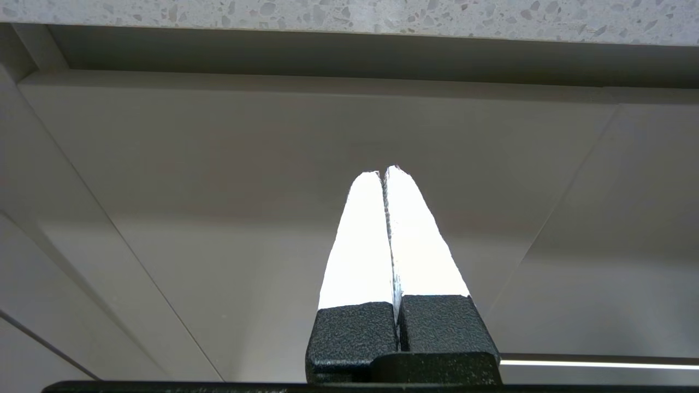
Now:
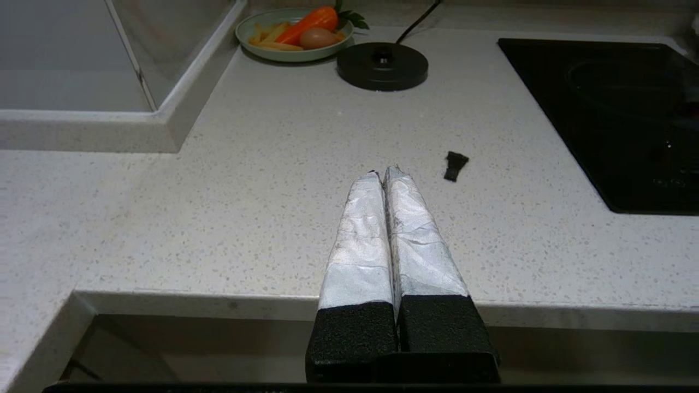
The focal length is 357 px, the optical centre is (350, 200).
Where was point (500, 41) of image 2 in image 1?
out of view
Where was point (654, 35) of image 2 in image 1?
out of view
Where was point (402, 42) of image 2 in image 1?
out of view
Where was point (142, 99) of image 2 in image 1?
out of view
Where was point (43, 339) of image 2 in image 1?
out of view
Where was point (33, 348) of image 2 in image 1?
out of view
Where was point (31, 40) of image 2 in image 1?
out of view
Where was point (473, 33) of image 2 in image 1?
out of view
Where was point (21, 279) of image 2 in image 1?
out of view
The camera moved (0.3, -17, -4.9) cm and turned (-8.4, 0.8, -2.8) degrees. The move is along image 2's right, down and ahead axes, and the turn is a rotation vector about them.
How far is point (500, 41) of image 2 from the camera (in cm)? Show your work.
Same point in image 1: out of view, so can't triangulate
Estimated depth ≈ 62.8 cm
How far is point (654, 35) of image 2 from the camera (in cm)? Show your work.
Same point in image 1: out of view, so can't triangulate
Estimated depth ≈ 66.7 cm
